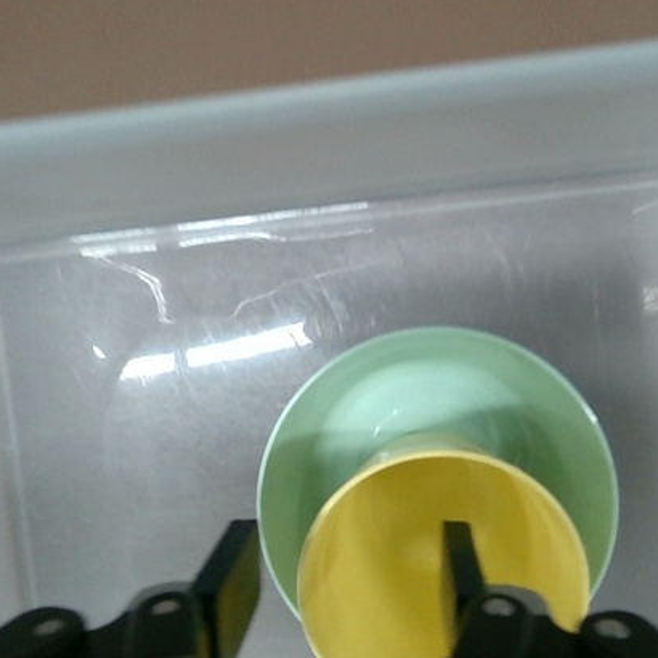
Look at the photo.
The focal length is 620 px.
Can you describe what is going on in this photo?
A black gripper is reaching over a yellow cup that sits in or over a pale green bowl. They are in a translucent plastic bin with bright light reflections, and a plain brown surface shows beyond its edge.
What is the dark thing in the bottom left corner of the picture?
It is one of the gripper's black fingers.
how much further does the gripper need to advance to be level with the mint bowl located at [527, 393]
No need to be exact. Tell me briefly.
Still 7 cm.
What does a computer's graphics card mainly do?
It mainly does the calculations needed to draw images on the screen.
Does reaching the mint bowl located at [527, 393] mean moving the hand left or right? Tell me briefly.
Right for the mint bowl located at [527, 393].
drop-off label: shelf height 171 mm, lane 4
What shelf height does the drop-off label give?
The label gives a shelf height of 171 mm.
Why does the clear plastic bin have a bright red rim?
The bin's rim isn't red; it looks pale grey and translucent.
